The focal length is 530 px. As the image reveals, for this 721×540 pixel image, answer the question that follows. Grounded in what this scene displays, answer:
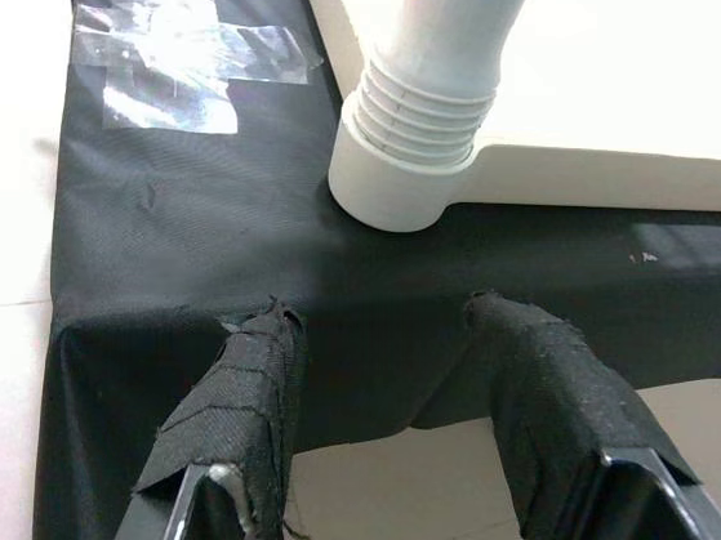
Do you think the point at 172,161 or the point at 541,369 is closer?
the point at 541,369

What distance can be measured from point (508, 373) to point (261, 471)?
0.042 meters

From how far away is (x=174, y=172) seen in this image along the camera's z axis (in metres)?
0.200

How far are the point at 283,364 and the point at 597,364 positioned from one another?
4.6cm

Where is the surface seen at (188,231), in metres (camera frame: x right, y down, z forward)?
(-0.061, -0.014, 0.185)

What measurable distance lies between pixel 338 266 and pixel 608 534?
5.58 inches

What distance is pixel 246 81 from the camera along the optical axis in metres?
0.252

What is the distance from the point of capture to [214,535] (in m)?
0.062

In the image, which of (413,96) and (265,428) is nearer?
(265,428)

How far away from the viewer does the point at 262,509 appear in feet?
0.222

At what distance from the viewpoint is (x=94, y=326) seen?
157 millimetres

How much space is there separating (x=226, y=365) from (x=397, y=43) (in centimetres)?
12.7

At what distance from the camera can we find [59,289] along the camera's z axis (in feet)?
0.524

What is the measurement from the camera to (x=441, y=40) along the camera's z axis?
0.158 meters

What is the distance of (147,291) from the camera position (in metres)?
0.167

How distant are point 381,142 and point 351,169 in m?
0.018

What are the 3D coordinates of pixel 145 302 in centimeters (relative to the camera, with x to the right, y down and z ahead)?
(-6.8, 1.0, 16.4)

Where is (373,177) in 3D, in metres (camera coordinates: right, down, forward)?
(0.005, -0.033, 0.188)

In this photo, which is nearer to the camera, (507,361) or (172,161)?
(507,361)

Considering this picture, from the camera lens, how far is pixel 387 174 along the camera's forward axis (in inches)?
7.31

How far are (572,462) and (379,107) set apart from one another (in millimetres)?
136
